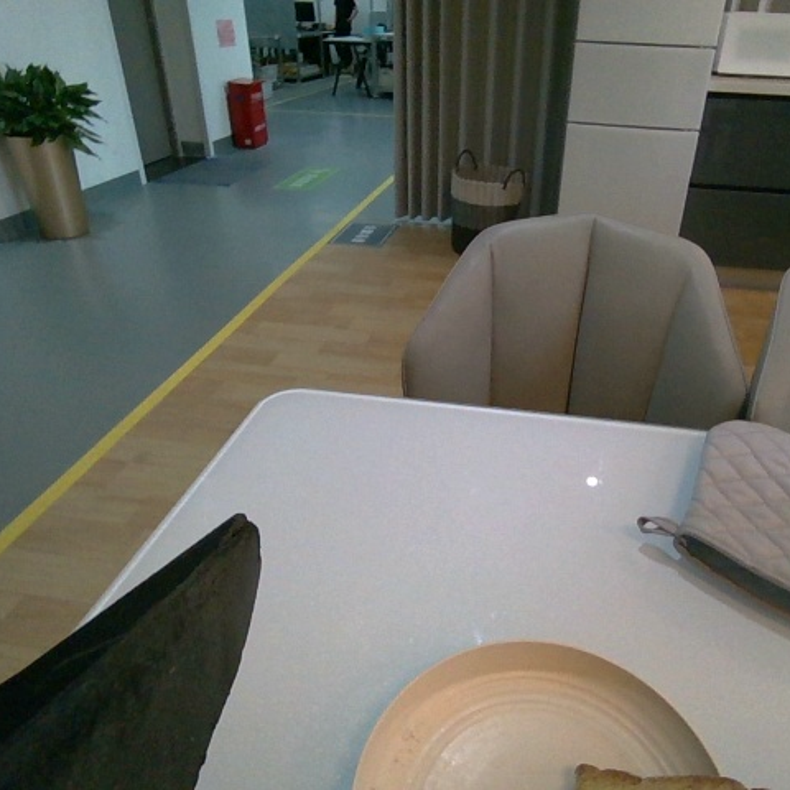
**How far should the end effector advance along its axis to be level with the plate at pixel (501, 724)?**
8.0 inches

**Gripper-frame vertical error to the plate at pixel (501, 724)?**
13.8 inches down

